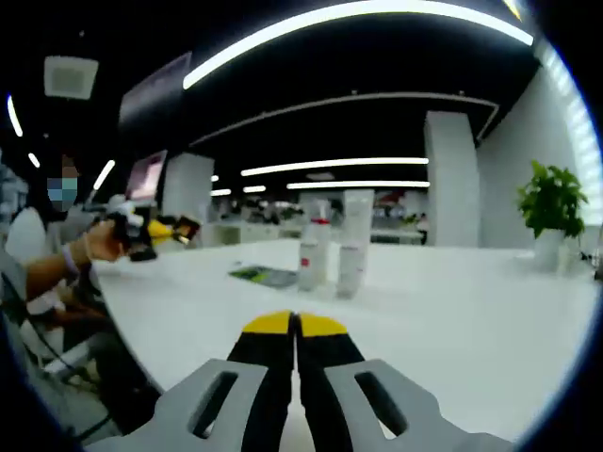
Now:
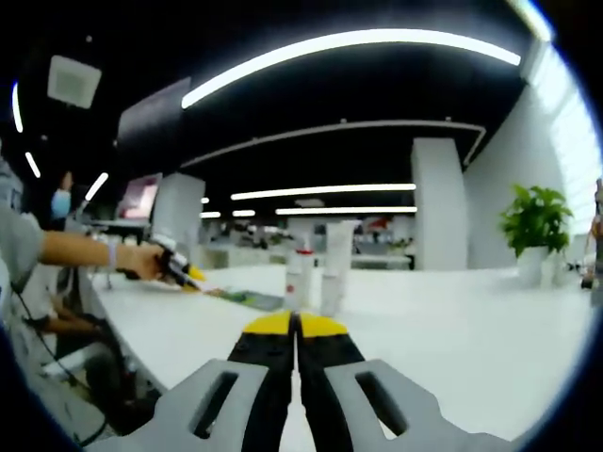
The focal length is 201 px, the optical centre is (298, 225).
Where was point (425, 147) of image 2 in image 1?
[438, 121]
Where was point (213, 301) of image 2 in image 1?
[221, 280]
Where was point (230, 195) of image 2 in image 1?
[240, 171]
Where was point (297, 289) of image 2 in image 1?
[312, 263]
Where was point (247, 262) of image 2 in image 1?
[258, 237]
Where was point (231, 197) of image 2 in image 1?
[241, 173]
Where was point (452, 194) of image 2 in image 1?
[466, 170]
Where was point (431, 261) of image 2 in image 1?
[443, 237]
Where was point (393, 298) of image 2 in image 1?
[412, 274]
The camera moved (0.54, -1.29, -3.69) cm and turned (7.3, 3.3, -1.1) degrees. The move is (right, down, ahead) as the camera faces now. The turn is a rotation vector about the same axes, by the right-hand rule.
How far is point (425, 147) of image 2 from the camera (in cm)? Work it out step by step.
Same point in image 1: (438, 121)
Lens distortion: too large to triangulate
Depth ≈ 242.6 cm
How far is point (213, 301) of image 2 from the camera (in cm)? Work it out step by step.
Same point in image 1: (221, 280)
Lens distortion: too large to triangulate
Depth ≈ 40.3 cm
